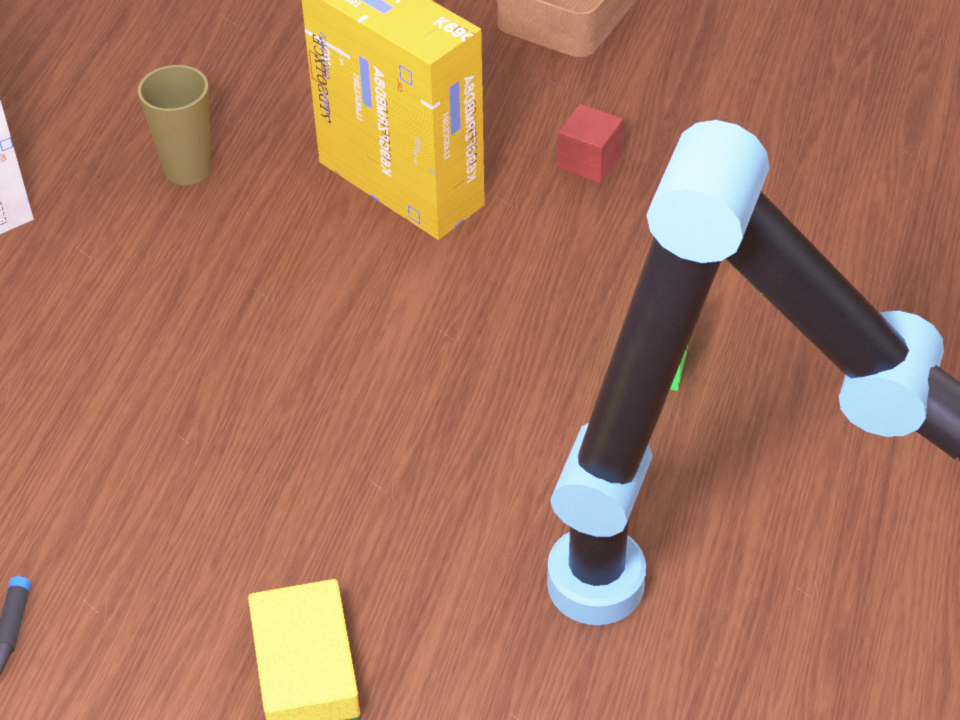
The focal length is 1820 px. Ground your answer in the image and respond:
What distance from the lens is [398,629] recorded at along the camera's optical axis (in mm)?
1473

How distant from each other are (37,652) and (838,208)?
34.02 inches

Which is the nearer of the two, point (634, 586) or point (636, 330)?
point (636, 330)

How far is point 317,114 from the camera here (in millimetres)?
1786

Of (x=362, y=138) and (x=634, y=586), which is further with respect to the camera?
(x=362, y=138)

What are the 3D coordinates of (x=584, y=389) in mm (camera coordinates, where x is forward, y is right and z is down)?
(1636, 94, 26)

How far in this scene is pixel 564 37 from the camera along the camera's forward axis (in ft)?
6.329

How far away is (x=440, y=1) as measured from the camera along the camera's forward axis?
2007 mm

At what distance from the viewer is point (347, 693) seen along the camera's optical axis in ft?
4.555

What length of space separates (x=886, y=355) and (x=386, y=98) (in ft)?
2.031

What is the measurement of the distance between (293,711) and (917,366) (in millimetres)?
531

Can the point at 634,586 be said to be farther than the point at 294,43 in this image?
No

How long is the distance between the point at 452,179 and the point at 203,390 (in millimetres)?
309

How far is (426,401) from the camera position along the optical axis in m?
1.630

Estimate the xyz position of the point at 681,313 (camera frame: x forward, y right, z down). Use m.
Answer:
(1.193, 0.132, -0.030)

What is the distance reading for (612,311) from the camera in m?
1.698

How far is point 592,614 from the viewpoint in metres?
1.457

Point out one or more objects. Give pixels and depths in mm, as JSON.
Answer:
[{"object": "cube", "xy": [590, 143], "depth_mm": 1780}, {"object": "sponge", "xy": [304, 653], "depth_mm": 1412}]
